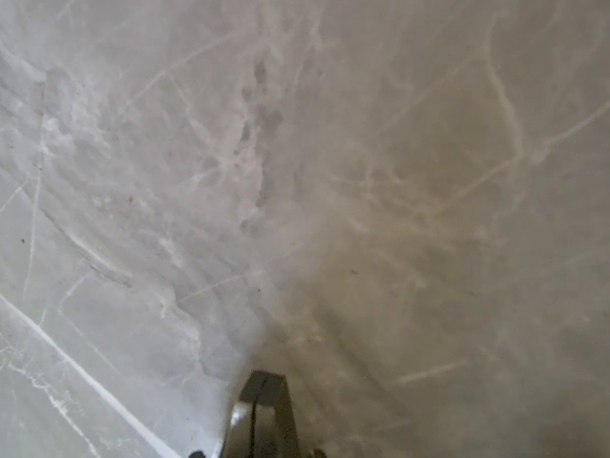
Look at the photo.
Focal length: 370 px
In camera coordinates, the point at (538, 396) has a depth of eight centimetres.
In camera coordinates, the point at (485, 73) has a depth of eight centimetres.
In camera coordinates, the point at (73, 408) has a depth of ten centimetres.
